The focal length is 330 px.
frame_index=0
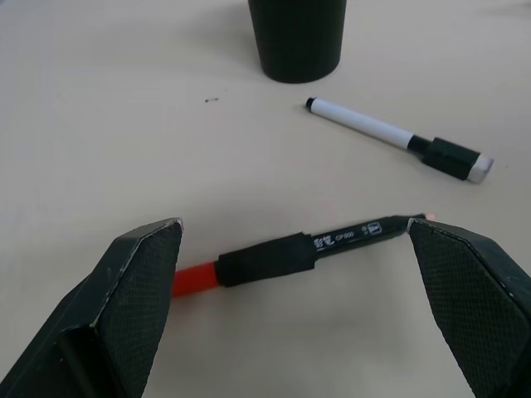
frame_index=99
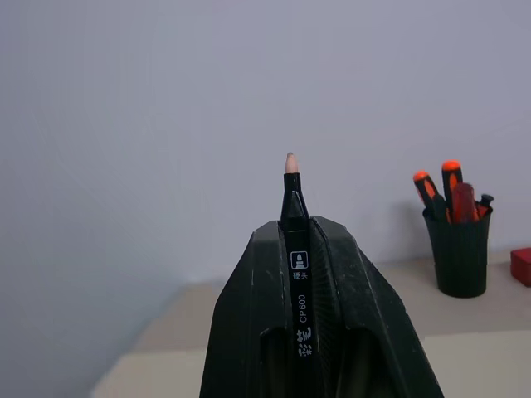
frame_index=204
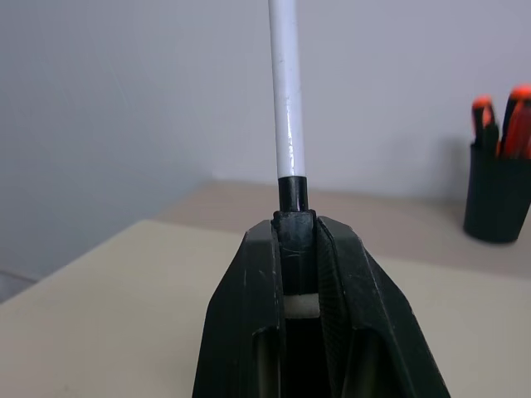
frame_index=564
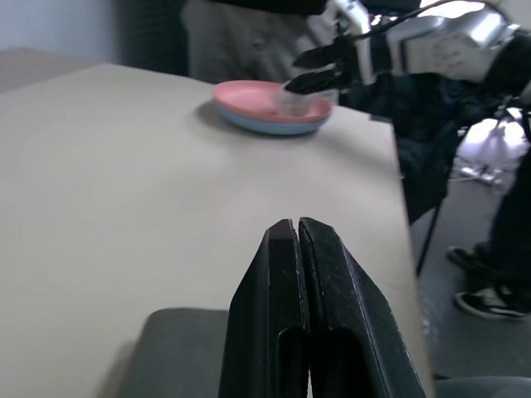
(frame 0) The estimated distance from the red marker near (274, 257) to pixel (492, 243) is 90 millimeters.
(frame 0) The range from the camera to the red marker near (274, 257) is 148 millimeters.
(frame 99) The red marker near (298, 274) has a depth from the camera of 90 millimeters.
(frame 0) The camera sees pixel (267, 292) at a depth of 144 millimeters.
